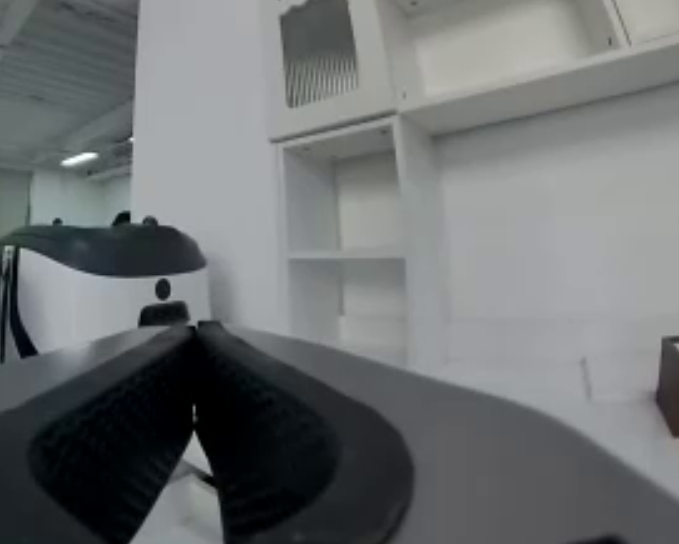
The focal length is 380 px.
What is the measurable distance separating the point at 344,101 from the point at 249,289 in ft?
2.242

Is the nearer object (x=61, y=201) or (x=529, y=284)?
(x=529, y=284)

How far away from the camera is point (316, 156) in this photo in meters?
0.903

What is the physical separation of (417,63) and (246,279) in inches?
30.67

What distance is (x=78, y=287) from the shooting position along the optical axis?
2.335ft

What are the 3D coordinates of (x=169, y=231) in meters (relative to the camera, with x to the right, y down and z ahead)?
(-0.426, -0.086, 0.910)

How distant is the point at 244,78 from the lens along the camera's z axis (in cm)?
110.4

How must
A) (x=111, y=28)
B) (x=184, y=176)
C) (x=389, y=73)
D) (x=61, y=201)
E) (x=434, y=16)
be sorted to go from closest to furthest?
(x=389, y=73), (x=434, y=16), (x=184, y=176), (x=111, y=28), (x=61, y=201)

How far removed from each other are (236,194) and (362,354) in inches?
24.20

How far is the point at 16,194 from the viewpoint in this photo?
4.922 meters

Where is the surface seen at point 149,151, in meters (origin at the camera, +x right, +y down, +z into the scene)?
(-0.790, -0.482, 1.408)

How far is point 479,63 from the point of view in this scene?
0.795 metres

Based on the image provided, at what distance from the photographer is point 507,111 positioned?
72.2cm

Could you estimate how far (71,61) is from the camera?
2189mm

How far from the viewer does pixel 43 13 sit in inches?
59.69

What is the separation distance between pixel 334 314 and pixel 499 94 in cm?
61.6

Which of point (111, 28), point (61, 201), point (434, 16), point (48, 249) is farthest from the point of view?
point (61, 201)

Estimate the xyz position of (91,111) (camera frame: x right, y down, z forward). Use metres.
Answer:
(-2.686, -1.665, 3.293)

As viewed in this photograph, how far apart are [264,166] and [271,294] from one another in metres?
0.381

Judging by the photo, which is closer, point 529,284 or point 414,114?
point 414,114

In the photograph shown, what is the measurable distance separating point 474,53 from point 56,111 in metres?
4.304

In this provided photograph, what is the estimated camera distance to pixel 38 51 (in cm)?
192.8

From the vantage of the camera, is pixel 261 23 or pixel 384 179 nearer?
pixel 261 23
